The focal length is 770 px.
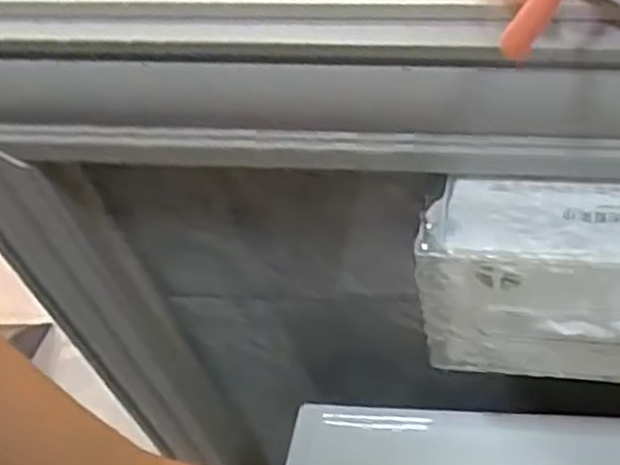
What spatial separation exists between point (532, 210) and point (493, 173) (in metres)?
0.03

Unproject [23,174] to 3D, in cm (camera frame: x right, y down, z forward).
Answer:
(-16.6, -3.1, 52.7)

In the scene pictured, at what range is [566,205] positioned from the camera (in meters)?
0.42

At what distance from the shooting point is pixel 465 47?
39.0cm

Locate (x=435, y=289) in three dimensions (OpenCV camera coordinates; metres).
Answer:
(0.070, 0.031, 0.423)

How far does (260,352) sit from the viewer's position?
67.1 cm

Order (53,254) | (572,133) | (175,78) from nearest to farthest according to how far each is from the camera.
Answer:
(572,133) < (175,78) < (53,254)

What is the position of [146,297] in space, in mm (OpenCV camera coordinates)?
(-118, 52, 621)

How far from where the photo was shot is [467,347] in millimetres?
455

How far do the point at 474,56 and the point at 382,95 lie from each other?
0.06 meters

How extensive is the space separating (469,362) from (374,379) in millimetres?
217

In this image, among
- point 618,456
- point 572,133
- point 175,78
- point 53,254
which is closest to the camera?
point 572,133

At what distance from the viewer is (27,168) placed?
0.52m

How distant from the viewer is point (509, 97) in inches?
15.87

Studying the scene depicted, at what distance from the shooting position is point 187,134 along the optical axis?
1.555 ft

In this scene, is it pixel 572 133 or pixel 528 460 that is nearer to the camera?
pixel 572 133

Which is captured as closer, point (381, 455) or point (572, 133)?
point (572, 133)

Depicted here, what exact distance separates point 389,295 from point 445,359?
125mm

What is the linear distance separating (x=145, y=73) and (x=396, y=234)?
178mm

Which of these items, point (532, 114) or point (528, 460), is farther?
point (528, 460)

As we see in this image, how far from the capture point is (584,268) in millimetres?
387

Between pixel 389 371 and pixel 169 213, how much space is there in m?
0.23

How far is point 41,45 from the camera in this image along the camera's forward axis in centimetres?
45.6
